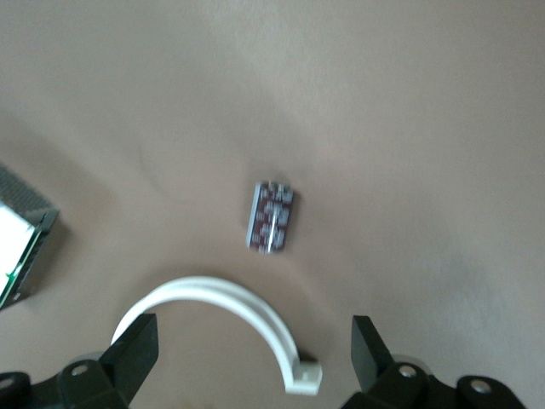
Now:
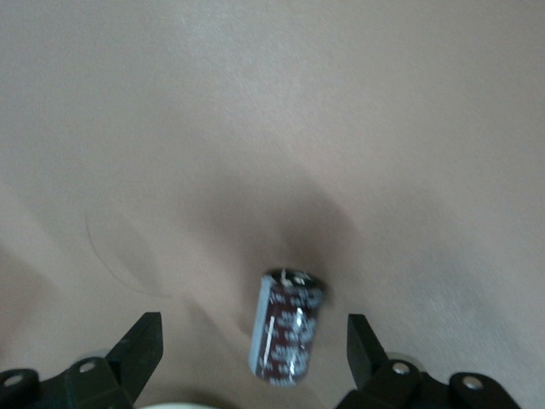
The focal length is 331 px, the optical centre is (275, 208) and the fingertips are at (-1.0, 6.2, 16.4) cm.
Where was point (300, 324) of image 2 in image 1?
[278, 211]
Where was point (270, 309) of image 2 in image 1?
[259, 203]
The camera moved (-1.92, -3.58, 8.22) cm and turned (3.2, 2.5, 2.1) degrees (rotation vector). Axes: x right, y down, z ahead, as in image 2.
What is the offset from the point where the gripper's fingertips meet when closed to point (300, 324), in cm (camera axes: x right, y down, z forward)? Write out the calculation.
In image 1: (278, 211)
Lens distortion: small
With the camera's turn undone = (278, 211) rotated by (-3.2, -2.5, -2.1) degrees = (264, 230)
Parallax in y = 230 − 324 = -94 px
Pixels from centre = 230 − 208 = 22 px
Depth = (focal length × move down − pixels from centre × move ahead) ÷ parallax = (331 × (-3.58) − 22 × 8.22) ÷ (-94) = (-1184.98 − 180.84) ÷ (-94) = -1365.82 ÷ (-94) = 14.5 cm
Right of the camera = (x − centre x) × depth ÷ focal length = (300 − 275) × 14.5 ÷ 331 = 1.1 cm
Down from the camera = (y − centre y) × depth ÷ focal length = (324 − 208) × 14.5 ÷ 331 = 5.1 cm
Offset = (right, down, depth) − fingertips = (1.1, 5.1, 14.5) − (-1.0, 6.2, 16.4) = (2.1, -1.1, -1.9) cm
If I closed now, would that point be between the fingertips? maybe
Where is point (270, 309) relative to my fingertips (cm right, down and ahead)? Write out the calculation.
In image 1: (259, 203)
Lens distortion: small
With the camera's turn undone = (259, 203) rotated by (-3.2, -2.5, -2.1) degrees = (245, 222)
Parallax in y = 222 − 309 = -87 px
Pixels from centre = 222 − 208 = 14 px
Depth = (focal length × move down − pixels from centre × move ahead) ÷ parallax = (331 × (-3.58) − 14 × 8.22) ÷ (-87) = (-1184.98 − 115.08) ÷ (-87) = -1300.06 ÷ (-87) = 14.9 cm
Right of the camera = (x − centre x) × depth ÷ focal length = (270 − 275) × 14.9 ÷ 331 = -0.2 cm
Down from the camera = (y − centre y) × depth ÷ focal length = (309 − 208) × 14.9 ÷ 331 = 4.5 cm
Offset = (right, down, depth) − fingertips = (-0.2, 4.5, 14.9) − (-1.0, 6.2, 16.4) = (0.8, -1.7, -1.5) cm
If I closed now, would that point be between the fingertips? maybe
